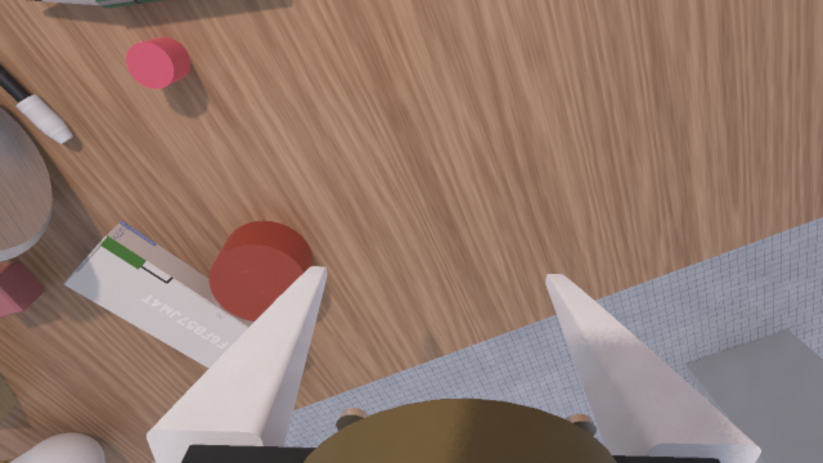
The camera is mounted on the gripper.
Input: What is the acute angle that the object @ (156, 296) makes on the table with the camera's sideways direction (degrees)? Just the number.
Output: 48
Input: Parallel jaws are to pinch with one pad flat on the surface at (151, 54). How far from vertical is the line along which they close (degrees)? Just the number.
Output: 0
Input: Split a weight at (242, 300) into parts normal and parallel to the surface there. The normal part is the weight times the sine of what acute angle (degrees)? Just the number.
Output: 90
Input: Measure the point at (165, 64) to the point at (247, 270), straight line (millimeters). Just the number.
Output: 104
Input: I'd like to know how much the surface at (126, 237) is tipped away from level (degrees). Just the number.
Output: 90
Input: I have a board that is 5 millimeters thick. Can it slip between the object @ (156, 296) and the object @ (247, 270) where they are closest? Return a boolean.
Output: true
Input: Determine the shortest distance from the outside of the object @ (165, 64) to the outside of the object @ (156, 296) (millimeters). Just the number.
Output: 85
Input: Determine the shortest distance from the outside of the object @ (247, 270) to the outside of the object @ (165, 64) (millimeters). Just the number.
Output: 80
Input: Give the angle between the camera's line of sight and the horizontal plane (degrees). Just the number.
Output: 60
